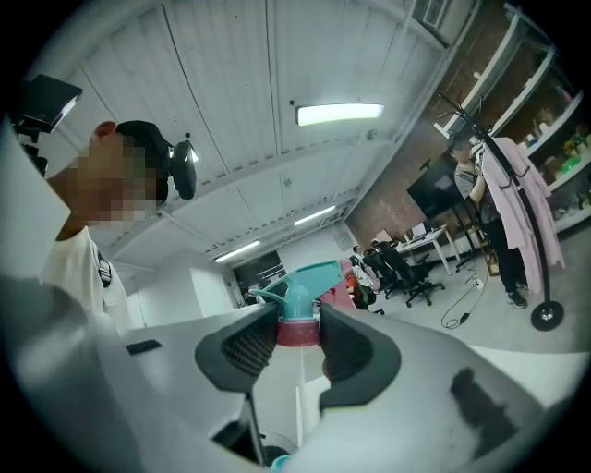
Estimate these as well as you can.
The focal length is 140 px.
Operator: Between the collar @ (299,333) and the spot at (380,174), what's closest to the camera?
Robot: The collar @ (299,333).
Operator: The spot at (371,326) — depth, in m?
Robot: About 0.064 meters.
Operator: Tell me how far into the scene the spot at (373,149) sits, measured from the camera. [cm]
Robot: About 265.9 centimeters.
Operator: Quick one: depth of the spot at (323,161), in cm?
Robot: About 248.7 centimeters.
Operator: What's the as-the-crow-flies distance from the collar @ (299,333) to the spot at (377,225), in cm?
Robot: About 468.4 centimeters.
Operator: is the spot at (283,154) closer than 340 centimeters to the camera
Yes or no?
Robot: Yes.
